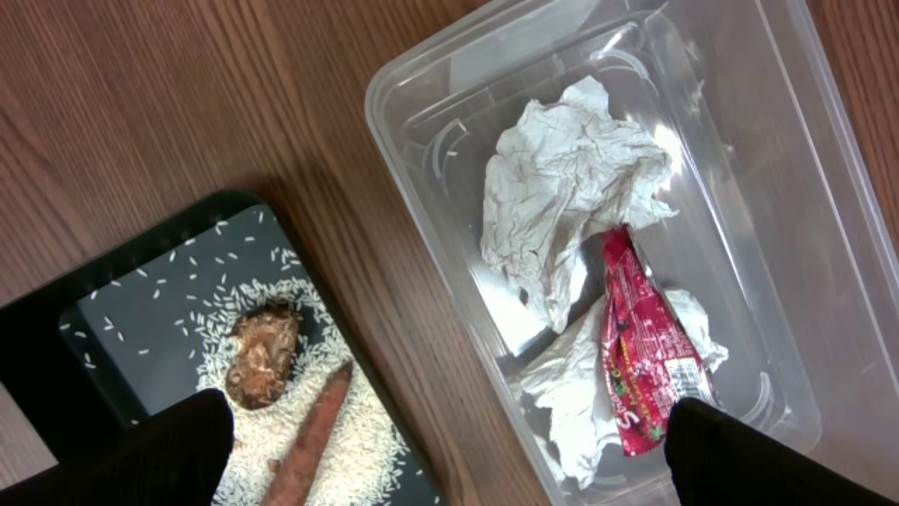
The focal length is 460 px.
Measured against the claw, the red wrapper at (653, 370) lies right.
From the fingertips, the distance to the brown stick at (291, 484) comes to 24.3 cm.
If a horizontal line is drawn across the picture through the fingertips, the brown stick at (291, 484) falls below it.
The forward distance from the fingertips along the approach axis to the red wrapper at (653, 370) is 14.4 cm.
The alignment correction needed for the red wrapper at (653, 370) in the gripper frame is 12.2 cm to the right and 11.0 cm down.
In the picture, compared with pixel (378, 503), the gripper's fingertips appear higher.
